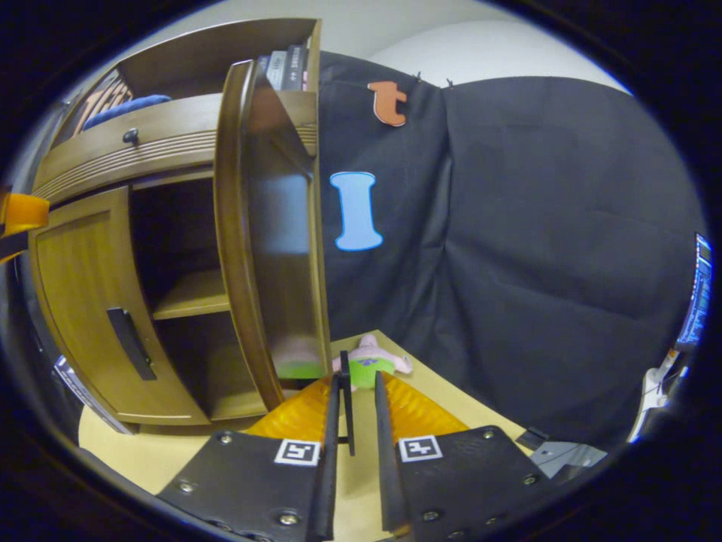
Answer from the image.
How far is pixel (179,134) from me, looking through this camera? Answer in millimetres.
201 millimetres
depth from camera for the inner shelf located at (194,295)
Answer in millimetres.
355 millimetres
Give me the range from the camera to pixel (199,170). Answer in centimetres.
23.7 centimetres
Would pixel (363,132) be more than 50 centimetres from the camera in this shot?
Yep
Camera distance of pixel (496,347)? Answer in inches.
32.6 inches
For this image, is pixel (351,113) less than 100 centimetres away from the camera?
Yep
